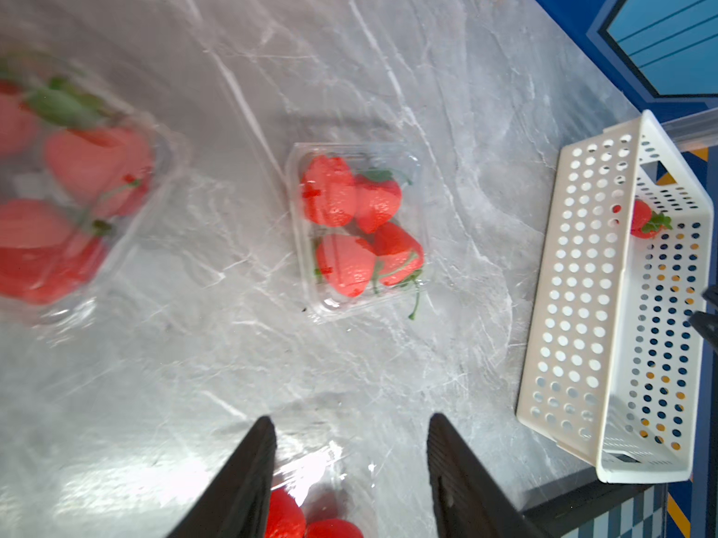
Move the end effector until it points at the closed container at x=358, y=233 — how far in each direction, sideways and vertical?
Correction is 2 mm right and 8 mm up.

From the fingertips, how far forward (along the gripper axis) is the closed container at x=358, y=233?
126 mm ahead.

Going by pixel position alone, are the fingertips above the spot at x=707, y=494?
Yes.

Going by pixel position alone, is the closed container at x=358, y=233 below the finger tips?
No.

